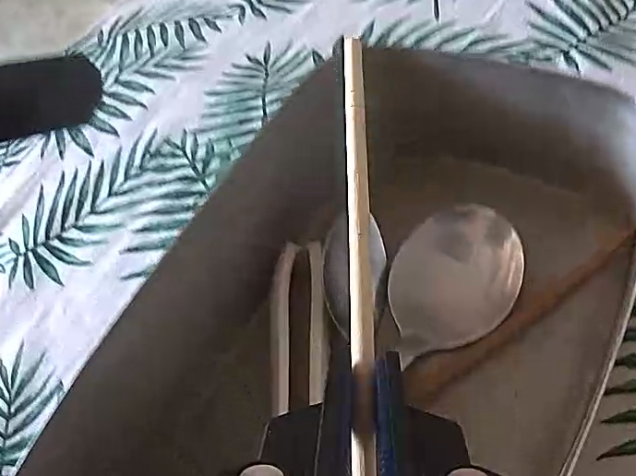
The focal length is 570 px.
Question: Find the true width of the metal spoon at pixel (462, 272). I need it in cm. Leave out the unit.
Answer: 4.6

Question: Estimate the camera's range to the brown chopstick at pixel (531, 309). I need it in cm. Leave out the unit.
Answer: 17.8

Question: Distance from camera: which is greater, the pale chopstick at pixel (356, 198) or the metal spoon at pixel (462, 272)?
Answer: metal spoon

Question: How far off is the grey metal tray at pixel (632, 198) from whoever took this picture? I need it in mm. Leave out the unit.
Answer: 177

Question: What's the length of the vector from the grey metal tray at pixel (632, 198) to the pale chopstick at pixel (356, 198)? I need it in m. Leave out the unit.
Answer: 0.097

